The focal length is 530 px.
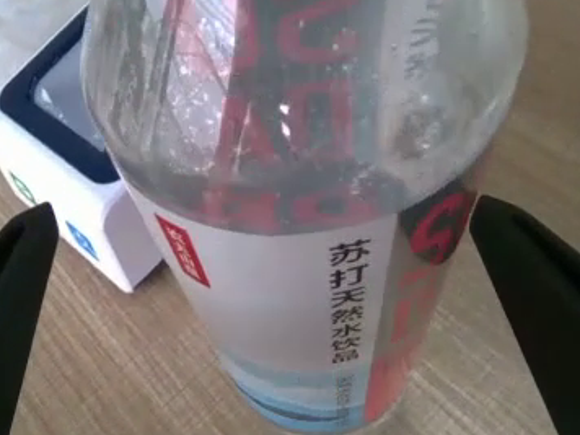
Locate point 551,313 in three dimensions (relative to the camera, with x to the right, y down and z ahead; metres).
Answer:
(0.045, 0.017, 0.097)

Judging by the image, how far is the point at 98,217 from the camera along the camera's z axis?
0.19 metres

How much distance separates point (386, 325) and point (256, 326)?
2.3 centimetres

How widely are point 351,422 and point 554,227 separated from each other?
13.6cm

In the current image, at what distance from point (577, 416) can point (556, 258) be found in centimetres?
2.8

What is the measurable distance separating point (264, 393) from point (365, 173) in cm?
8.0

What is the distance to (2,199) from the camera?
0.26 metres

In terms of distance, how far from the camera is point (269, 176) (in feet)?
0.20

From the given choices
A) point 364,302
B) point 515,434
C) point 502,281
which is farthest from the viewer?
point 515,434

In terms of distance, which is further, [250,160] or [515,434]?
[515,434]

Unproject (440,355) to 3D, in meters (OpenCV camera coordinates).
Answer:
(0.057, 0.053, 0.209)

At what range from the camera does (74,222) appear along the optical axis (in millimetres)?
206

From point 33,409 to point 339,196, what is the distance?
19.3cm

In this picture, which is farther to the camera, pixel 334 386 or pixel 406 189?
pixel 334 386

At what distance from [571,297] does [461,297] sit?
130 millimetres

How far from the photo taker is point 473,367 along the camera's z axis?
206mm

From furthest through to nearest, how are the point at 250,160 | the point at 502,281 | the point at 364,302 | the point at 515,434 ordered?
the point at 515,434 → the point at 502,281 → the point at 364,302 → the point at 250,160

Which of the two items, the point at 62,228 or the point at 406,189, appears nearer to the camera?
the point at 406,189

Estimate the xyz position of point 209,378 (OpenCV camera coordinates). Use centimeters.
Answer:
(-3.2, 6.4, 20.6)

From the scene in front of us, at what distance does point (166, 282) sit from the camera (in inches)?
9.03

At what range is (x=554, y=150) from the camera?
0.25 metres

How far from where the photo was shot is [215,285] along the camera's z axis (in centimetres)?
8.1

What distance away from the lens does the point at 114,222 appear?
0.19 metres
